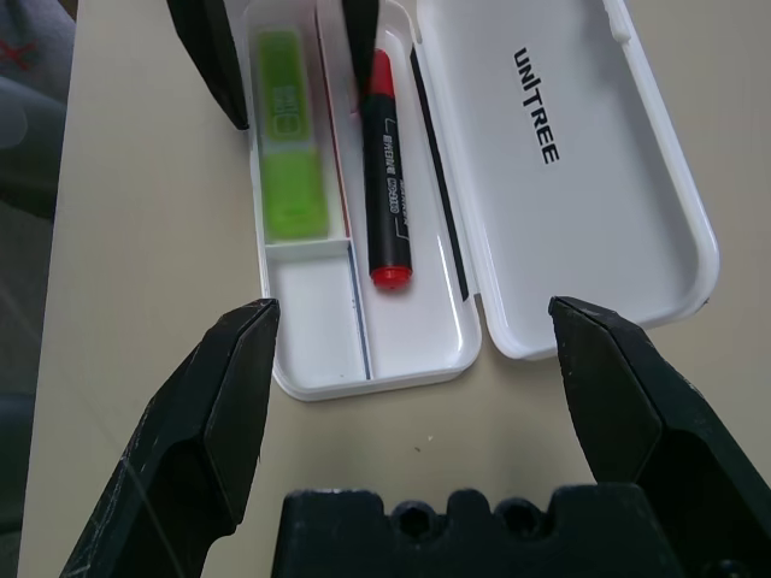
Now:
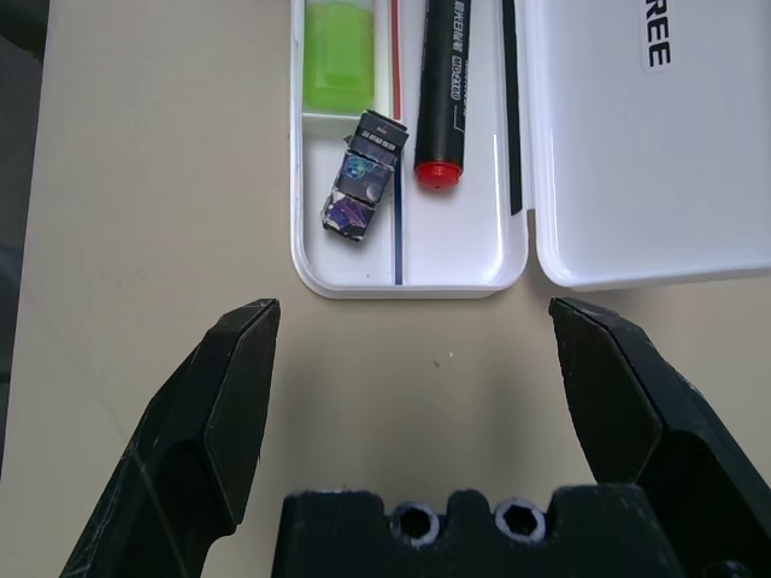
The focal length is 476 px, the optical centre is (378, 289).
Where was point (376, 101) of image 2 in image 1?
[331, 229]
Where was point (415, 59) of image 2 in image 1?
[358, 185]
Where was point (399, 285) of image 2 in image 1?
[371, 380]
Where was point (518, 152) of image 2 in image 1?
[459, 247]
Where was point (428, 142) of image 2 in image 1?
[377, 251]
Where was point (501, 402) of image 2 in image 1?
[487, 480]
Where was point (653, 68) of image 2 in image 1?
[548, 164]
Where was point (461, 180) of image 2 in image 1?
[413, 279]
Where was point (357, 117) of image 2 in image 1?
[314, 241]
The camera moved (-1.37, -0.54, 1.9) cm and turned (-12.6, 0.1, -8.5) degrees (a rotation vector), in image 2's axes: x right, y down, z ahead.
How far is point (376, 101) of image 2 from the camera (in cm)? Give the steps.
Same point in image 1: (331, 229)
Lens distortion: small
Corrected for the turn = (331, 229) rotated by (12.6, -0.1, 8.5) degrees = (345, 111)
Disparity in x = 345 − 376 = -31 px
Pixels from centre = 345 − 378 = -33 px
Depth = (focal length × move right − pixels from centre × move ahead) / disparity = (476 × (-1.37) − (-33) × 1.9) / (-31) = (-652.12 − (-62.7)) / (-31) = -589.42 / (-31) = 19.0 cm
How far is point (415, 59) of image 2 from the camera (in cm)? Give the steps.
Same point in image 1: (358, 185)
Lens distortion: small
Corrected for the turn = (358, 185) rotated by (12.6, -0.1, 8.5) degrees = (381, 66)
Disparity in x = 381 − 415 = -34 px
Pixels from centre = 381 − 378 = 3 px
Depth = (focal length × move right − pixels from centre × move ahead) / disparity = (476 × (-1.37) − 3 × 1.9) / (-34) = (-652.12 − 5.7) / (-34) = -657.82 / (-34) = 19.3 cm
